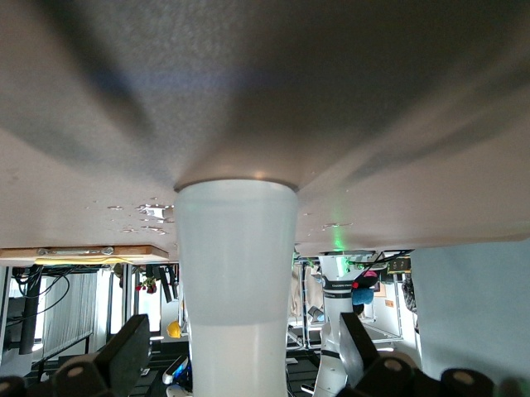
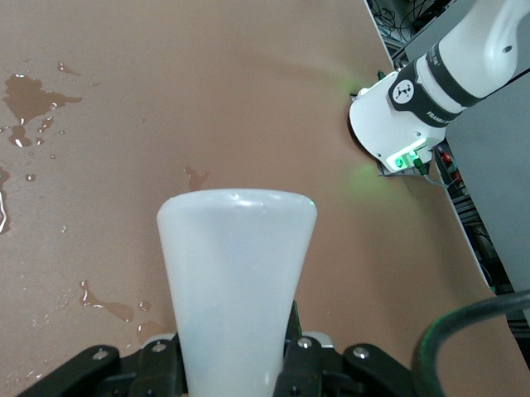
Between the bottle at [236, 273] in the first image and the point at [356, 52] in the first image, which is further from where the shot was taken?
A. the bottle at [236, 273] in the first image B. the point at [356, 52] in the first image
A
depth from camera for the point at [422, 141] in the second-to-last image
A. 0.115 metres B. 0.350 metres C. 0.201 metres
A
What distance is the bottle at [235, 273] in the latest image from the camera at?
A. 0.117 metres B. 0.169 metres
A
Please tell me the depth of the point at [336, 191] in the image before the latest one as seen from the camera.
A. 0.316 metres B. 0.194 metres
B
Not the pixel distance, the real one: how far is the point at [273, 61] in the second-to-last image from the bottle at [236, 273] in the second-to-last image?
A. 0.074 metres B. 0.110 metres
B
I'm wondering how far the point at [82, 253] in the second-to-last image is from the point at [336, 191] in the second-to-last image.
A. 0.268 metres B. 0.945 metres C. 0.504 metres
C
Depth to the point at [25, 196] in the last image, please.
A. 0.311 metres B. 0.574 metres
A
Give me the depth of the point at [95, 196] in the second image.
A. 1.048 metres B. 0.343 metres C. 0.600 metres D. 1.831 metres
B
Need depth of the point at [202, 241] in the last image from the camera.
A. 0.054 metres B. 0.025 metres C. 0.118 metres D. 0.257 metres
C
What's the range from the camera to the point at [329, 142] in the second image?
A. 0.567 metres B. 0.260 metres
A
